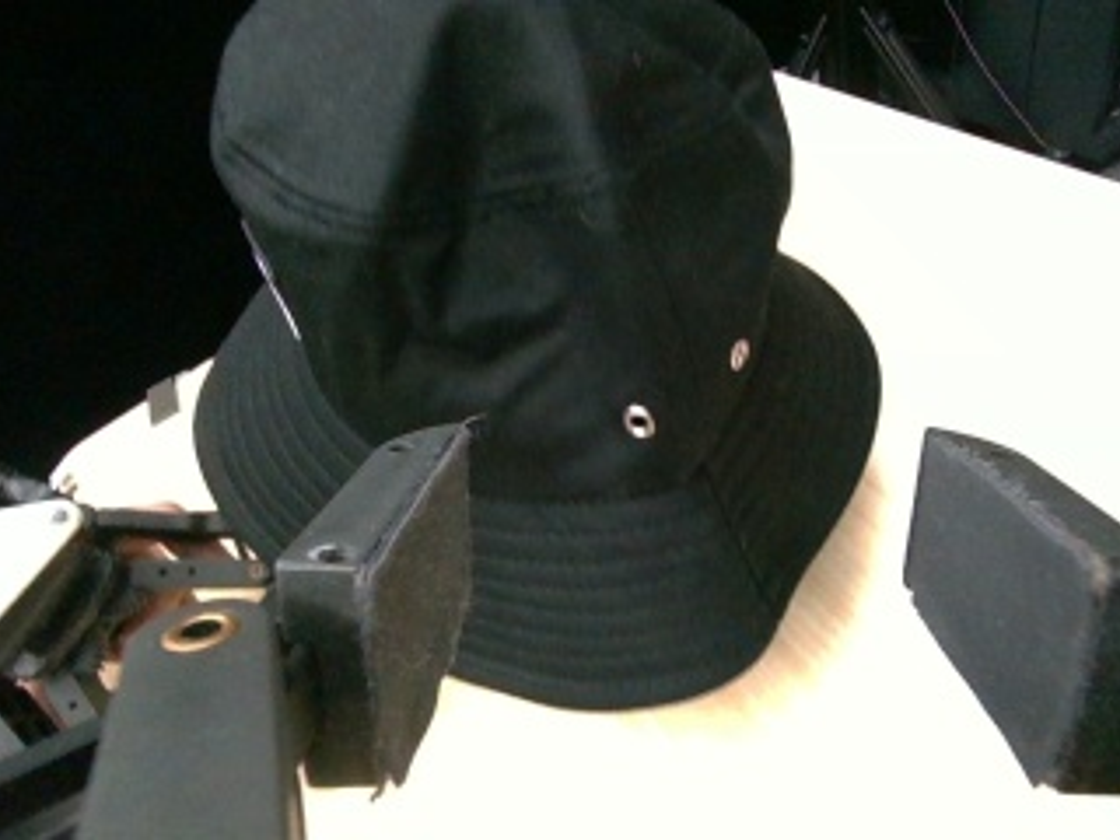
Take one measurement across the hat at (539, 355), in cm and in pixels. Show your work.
Actual size ≈ 26.6 cm
Edge pixels: (218, 355), (873, 355)
Apparent size = 873 - 218 = 655 px
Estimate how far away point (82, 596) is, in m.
0.279
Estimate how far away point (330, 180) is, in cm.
17.9
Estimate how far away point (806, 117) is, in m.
0.519
